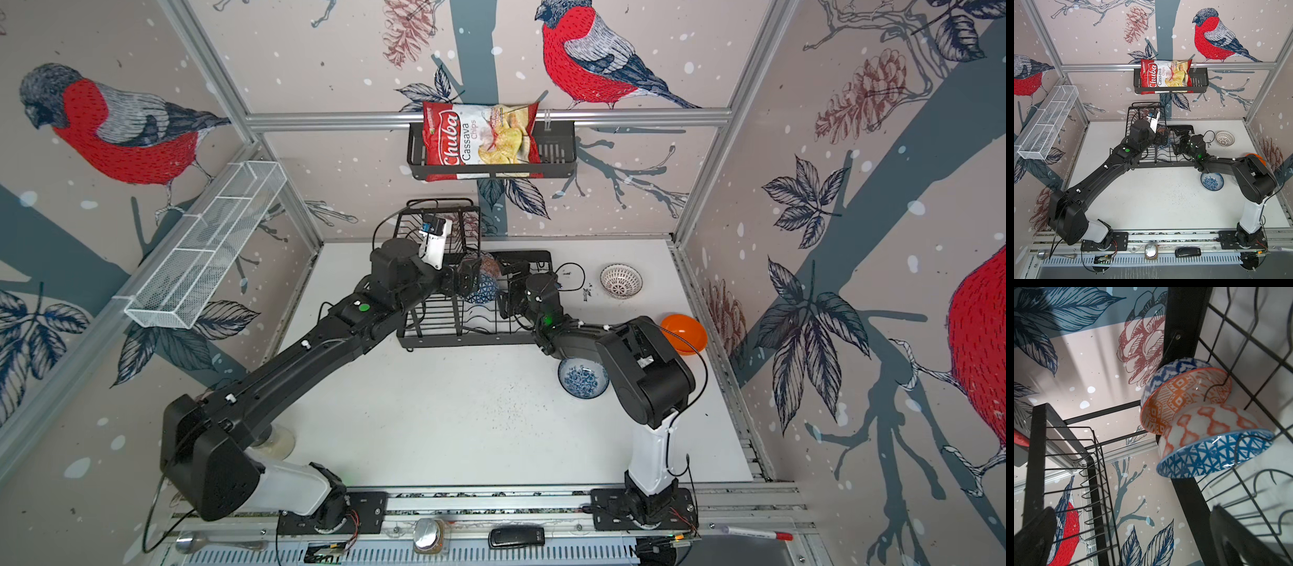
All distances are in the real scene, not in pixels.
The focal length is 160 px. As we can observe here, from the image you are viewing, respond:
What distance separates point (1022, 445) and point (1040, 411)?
0.154m

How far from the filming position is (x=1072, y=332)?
0.296 m

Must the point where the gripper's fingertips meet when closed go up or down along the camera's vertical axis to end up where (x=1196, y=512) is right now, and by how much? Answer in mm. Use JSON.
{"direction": "down", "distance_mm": 112}

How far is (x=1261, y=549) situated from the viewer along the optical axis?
0.068 m

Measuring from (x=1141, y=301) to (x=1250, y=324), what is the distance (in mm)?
239

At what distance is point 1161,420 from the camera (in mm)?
252

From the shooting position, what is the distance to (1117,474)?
0.731 metres

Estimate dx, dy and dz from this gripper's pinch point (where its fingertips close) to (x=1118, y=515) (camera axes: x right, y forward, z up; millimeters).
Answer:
(-139, 559, -304)

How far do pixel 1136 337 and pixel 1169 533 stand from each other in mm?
659

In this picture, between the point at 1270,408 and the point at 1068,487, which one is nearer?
the point at 1270,408

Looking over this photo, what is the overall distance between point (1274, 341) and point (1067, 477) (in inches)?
32.33

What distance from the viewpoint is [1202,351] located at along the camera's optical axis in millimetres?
212

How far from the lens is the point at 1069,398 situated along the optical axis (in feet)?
1.381

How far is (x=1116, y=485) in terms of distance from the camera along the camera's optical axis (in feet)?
2.317

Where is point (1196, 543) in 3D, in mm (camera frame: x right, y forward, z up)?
(76, 305, -202)

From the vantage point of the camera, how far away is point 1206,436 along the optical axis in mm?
131

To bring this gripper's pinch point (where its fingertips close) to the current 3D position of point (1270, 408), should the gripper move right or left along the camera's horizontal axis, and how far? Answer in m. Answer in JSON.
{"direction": "right", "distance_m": 0.113}

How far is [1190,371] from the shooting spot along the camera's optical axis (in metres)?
0.161

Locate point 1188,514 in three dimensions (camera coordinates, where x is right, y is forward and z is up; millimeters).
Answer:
(68, 328, -164)

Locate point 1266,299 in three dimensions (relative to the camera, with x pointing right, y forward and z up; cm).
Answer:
(8.3, 12.8, 8.9)

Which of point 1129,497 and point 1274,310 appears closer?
point 1274,310

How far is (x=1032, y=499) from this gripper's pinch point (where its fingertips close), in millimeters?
101

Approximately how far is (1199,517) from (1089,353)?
403 mm

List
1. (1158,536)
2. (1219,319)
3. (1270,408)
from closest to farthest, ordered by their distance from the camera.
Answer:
(1270,408) < (1219,319) < (1158,536)

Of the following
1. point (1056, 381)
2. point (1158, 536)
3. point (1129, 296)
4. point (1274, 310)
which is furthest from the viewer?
point (1158, 536)

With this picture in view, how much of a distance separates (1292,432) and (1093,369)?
1.247ft

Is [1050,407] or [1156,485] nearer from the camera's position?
[1050,407]
